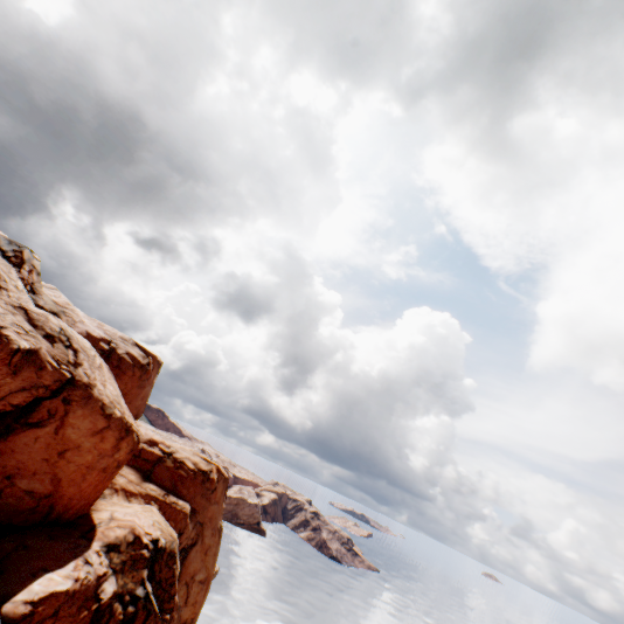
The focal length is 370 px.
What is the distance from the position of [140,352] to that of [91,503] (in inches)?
577

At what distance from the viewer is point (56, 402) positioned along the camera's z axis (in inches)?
1090

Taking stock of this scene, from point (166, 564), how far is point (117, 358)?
18.3 m

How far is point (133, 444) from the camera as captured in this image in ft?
106

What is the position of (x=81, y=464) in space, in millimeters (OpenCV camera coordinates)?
(-16962, 11128, 28845)

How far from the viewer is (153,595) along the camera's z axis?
29411 millimetres

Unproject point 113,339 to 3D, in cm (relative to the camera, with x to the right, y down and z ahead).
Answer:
(-1998, 265, 3875)

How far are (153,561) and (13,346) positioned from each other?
1860cm

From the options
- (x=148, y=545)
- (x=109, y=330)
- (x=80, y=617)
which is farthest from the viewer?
(x=109, y=330)

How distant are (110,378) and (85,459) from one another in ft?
24.4

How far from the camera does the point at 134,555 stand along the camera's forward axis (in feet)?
91.4

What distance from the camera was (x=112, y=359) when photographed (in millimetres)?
36842

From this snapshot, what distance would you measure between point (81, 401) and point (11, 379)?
517 cm

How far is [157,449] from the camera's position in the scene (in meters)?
47.2

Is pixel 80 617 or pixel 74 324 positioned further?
pixel 74 324

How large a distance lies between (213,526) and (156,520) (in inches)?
837

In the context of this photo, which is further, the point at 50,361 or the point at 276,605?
the point at 276,605

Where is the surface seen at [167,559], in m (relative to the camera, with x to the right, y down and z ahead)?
(-11.28, 19.28, 30.90)

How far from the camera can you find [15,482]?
85.8 feet

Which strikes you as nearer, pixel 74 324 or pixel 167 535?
pixel 167 535

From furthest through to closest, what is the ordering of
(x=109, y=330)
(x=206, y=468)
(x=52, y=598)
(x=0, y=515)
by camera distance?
(x=206, y=468) > (x=109, y=330) > (x=0, y=515) > (x=52, y=598)

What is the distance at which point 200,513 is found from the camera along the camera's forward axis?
47798 mm

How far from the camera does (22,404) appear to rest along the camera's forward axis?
2561 cm
